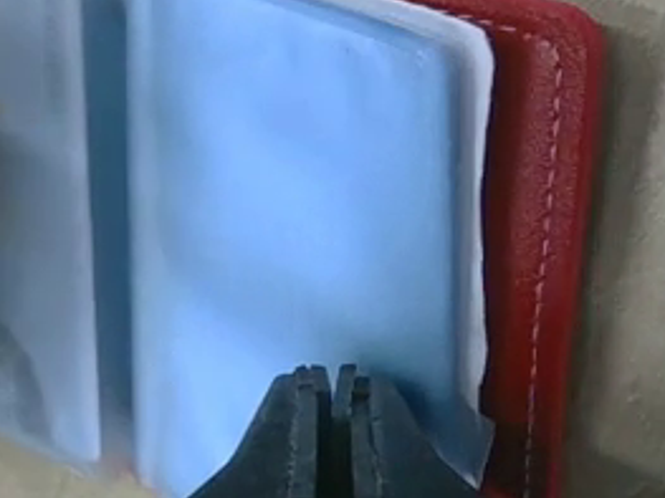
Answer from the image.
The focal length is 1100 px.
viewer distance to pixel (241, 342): 16.6 cm
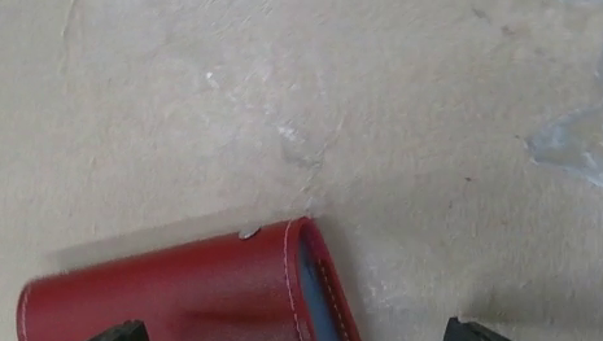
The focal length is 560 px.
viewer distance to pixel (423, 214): 15.5 cm
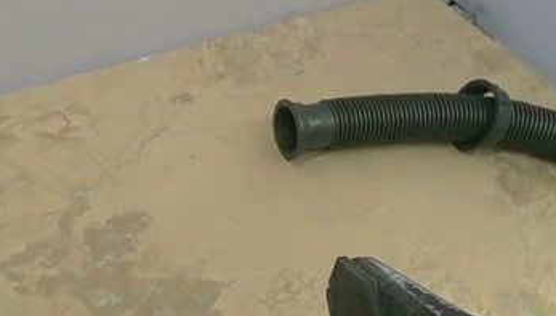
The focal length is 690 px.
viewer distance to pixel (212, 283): 53.7 cm
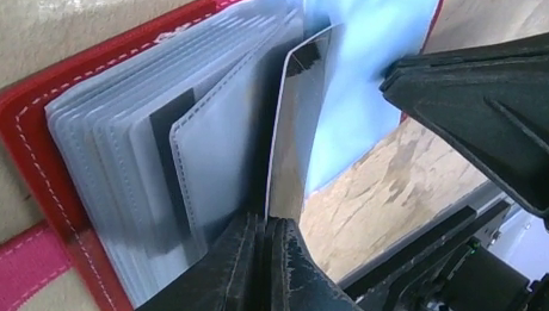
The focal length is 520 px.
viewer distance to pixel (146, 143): 11.4 cm
